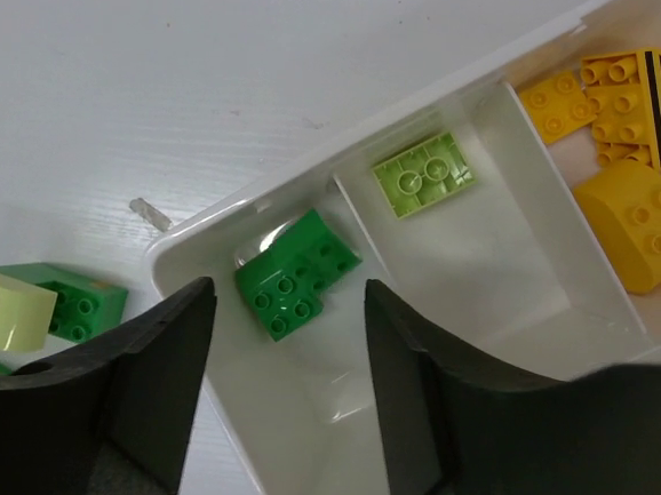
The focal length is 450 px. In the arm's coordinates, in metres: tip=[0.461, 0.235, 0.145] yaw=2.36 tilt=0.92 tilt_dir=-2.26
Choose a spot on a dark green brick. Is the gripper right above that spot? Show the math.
Dark green brick: at (295, 274)
Spot straight below the gripper: (317, 273)
Error right in the picture ≈ -0.012 m
Error up in the picture ≈ -0.001 m
Picture right, in the arm's axes = (cos(yaw), sin(yaw)) = (cos(2.36), sin(2.36)) = (-0.710, 0.704)
Picture up, in the arm's axes = (-sin(yaw), cos(yaw)) = (-0.704, -0.710)
Move = error right × picture right + error up × picture up = -0.012 × (-0.710, 0.704) + (-0.001) × (-0.704, -0.710) = (0.009, -0.008) m
Goal = tip + move = (0.461, 0.235) + (0.009, -0.008) = (0.470, 0.227) m
Length of the move = √(0.009² + (-0.008)²) = 0.012 m
Lined up (within 0.02 m)? 0.012 < 0.02, so yes
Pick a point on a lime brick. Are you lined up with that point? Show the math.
Lime brick: at (423, 173)
Spot straight below the gripper: (317, 273)
Error right in the picture ≈ 0.057 m
Error up in the picture ≈ 0.055 m
Picture right, in the arm's axes = (cos(yaw), sin(yaw)) = (cos(2.36), sin(2.36)) = (-0.710, 0.704)
Picture up, in the arm's axes = (-sin(yaw), cos(yaw)) = (-0.704, -0.710)
Move = error right × picture right + error up × picture up = 0.057 × (-0.710, 0.704) + 0.055 × (-0.704, -0.710) = (-0.079, 0.001) m
Goal = tip + move = (0.461, 0.235) + (-0.079, 0.001) = (0.382, 0.236) m
Length of the move = √((-0.079)² + 0.001²) = 0.079 m
Lined up (within 0.02 m)? 0.079 ≥ 0.02, so no
